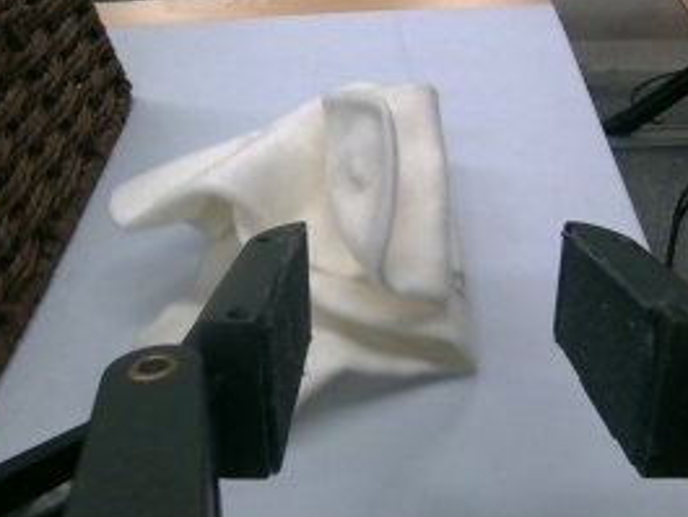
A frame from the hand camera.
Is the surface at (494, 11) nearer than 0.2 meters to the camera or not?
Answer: no
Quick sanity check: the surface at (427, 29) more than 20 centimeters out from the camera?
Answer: yes
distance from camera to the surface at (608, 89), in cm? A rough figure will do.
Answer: 136 centimeters
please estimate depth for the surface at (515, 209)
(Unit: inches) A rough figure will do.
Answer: 8 inches
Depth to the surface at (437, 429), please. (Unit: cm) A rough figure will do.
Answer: 15 centimeters
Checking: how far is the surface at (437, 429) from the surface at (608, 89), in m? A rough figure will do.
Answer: 1.45 meters
